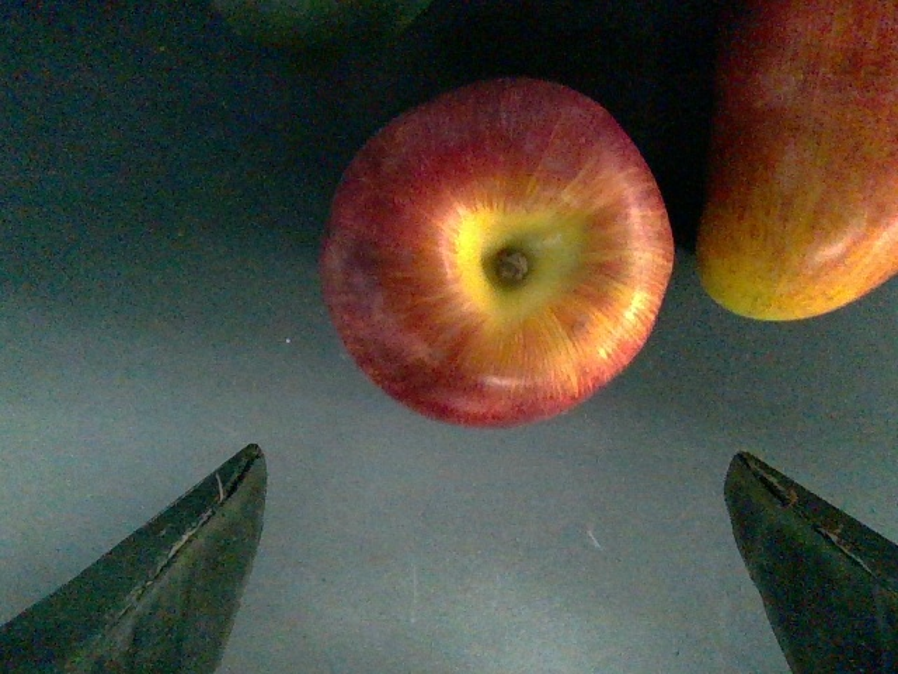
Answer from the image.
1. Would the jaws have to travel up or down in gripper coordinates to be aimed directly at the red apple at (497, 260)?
up
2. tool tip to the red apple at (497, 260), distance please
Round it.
4 cm
